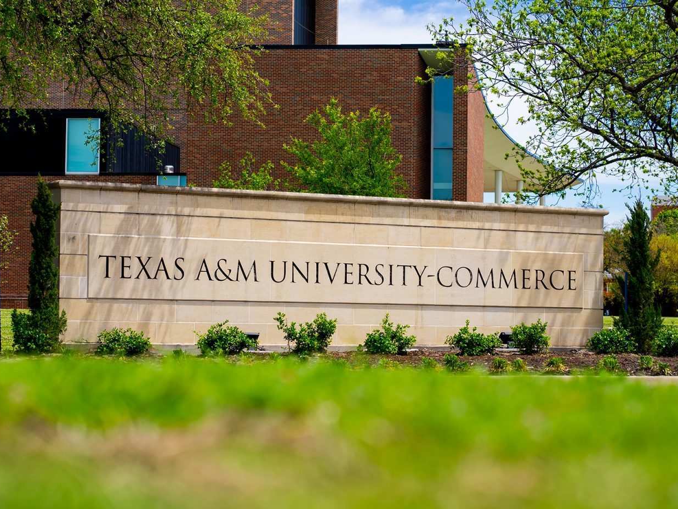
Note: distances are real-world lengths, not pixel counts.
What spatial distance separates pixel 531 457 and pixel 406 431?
59 cm

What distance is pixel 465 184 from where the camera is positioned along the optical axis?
119 ft

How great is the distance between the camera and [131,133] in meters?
38.8

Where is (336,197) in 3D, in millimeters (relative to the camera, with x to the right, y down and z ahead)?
(-53, -1131, 16065)

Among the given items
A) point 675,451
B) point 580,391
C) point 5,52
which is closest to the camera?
point 675,451

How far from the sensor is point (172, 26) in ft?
52.3

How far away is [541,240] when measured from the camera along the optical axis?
17.2 meters

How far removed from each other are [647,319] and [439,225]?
14.9 ft

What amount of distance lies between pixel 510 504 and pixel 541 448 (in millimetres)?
687

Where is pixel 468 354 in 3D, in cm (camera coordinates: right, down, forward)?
(243, 187, 1525)

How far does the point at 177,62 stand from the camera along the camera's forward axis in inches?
636

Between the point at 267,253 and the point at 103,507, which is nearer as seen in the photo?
the point at 103,507

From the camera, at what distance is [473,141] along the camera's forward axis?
3990 cm

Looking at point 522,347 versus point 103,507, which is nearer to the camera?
point 103,507

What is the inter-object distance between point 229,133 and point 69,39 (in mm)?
21204

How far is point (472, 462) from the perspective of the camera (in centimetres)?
331

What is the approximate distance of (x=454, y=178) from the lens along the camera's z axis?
36238mm

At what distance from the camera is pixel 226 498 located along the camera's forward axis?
2.85 m

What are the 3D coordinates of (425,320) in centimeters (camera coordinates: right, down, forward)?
(175, 132, 1637)

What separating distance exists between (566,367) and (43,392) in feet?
35.3

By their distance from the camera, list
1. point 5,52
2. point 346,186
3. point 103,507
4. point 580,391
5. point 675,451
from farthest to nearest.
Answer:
point 346,186, point 5,52, point 580,391, point 675,451, point 103,507

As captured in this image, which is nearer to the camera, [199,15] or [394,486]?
[394,486]

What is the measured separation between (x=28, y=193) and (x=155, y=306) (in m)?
28.3
